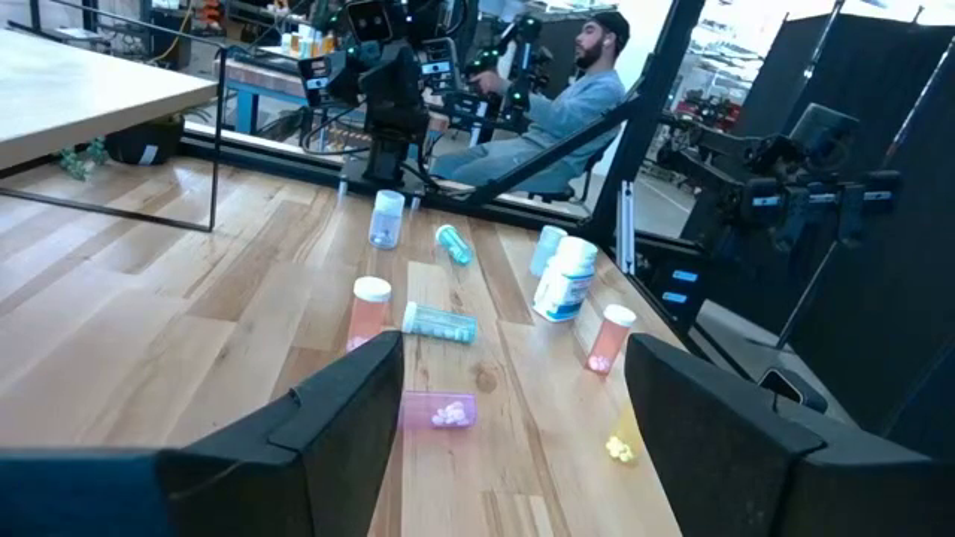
Query: Using the white bottle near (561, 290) as the anchor, say whether the white cap near (373, 290) is right or left of it in the image.
A) left B) right
Result: A)
Query: Compared to the blue label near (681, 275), does the white cap near (373, 290) lie to the left or the right in this wrist-camera image?
A) left B) right
Result: A)
Query: In terms of width, is the white bottle smaller than 0.1m?
A) Yes B) No
Result: A)
